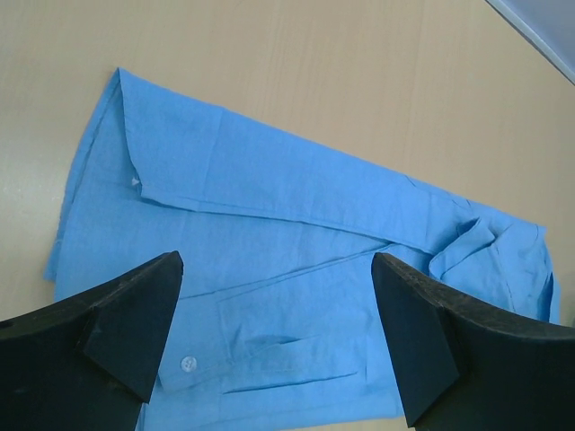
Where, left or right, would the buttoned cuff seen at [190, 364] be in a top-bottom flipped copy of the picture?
left
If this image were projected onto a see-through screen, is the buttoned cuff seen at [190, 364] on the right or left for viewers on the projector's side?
left
